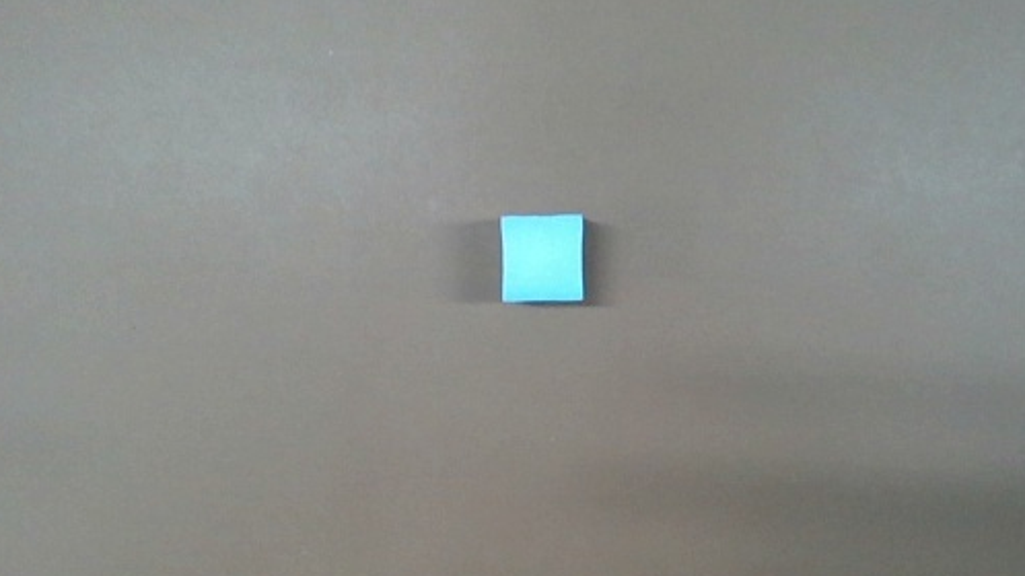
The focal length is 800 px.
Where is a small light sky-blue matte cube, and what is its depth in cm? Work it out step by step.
Pixel: (542, 245)
Edges: (542, 217), (542, 301)
Apparent span = 301 − 217 = 84 px
Real span ≈ 6.0 cm
Distance = focal length × real span ÷ apparent span = 800 × 6.0 ÷ 84 = 57.1 cm
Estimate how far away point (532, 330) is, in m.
0.642
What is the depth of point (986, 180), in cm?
61.2
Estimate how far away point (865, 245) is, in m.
0.623
